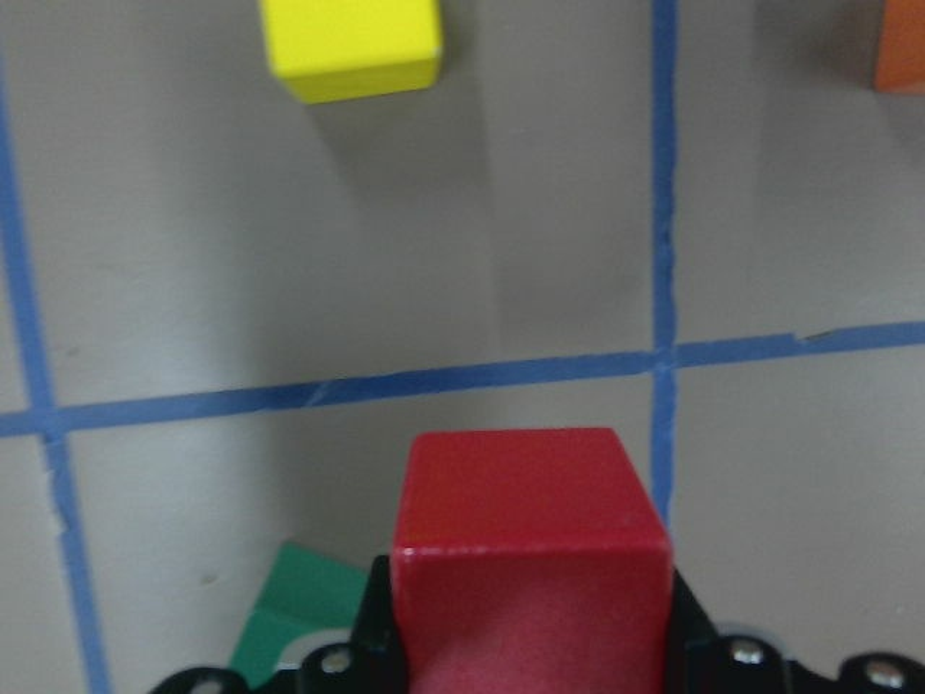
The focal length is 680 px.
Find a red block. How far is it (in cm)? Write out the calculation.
Position in the image: (531, 553)
Endpoints: (392, 561), (671, 561)
Span in the image = 671 - 392 = 279 px
Actual span ≈ 5.0 cm
Depth = focal length × actual span / span in the image = 680 × 5.0 / 279 = 12.2 cm
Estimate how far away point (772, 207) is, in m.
0.27
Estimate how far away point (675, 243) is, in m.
0.27
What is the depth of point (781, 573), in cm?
31.0
